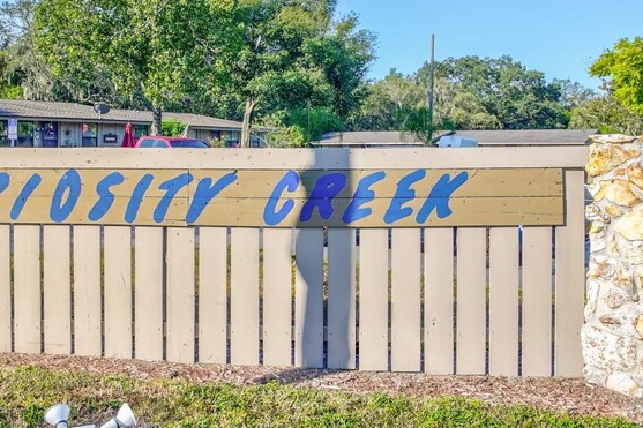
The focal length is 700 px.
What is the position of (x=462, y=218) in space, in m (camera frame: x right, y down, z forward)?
(0.81, 0.02, 4.10)

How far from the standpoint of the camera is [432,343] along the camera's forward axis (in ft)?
13.6

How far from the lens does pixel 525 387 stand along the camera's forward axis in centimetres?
399

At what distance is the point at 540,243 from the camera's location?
4.11 metres

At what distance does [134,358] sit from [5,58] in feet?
132

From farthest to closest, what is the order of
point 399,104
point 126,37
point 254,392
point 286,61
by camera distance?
point 399,104
point 286,61
point 126,37
point 254,392

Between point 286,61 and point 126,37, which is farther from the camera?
point 286,61

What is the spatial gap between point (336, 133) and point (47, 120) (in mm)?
16980

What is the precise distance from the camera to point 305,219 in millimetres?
4127

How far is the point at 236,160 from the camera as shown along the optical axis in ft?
13.7

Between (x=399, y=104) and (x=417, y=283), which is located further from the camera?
(x=399, y=104)

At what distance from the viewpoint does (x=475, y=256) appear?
161 inches

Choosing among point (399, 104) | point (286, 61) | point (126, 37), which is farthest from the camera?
point (399, 104)

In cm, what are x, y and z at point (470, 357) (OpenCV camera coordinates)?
(86, 83, 414)

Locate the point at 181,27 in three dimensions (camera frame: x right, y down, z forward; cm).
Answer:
(-555, -742, 2708)

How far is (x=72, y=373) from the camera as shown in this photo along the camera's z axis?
392 centimetres

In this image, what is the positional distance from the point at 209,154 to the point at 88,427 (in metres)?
1.79

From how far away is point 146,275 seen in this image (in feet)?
13.9

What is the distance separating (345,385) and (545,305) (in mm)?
1248

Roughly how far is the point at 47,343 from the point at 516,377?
2.87 m

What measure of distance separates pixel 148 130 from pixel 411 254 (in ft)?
113

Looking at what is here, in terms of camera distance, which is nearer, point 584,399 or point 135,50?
point 584,399

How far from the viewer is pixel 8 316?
4.33m
